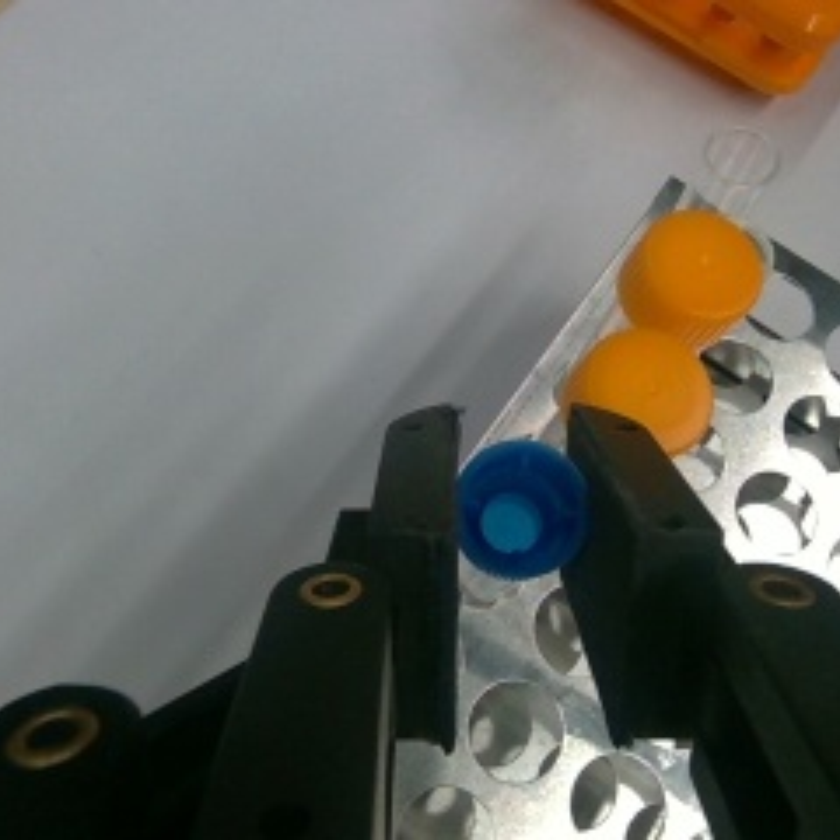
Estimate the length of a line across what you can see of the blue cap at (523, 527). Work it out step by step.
Physical size ≈ 1.5 cm
Endpoints: (523, 442), (523, 575)
Apparent size = 575 - 442 = 133 px
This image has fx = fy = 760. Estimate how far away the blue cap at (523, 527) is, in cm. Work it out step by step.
Distance = focal length * physical size / apparent size = 760 * 1.5 / 133 = 8.6 cm
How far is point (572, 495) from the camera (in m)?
0.089
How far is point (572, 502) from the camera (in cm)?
8.9
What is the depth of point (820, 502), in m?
0.167
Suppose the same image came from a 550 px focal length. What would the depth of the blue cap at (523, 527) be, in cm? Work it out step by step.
Distance = focal length * physical size / apparent size = 550 * 1.5 / 133 = 6.2 cm
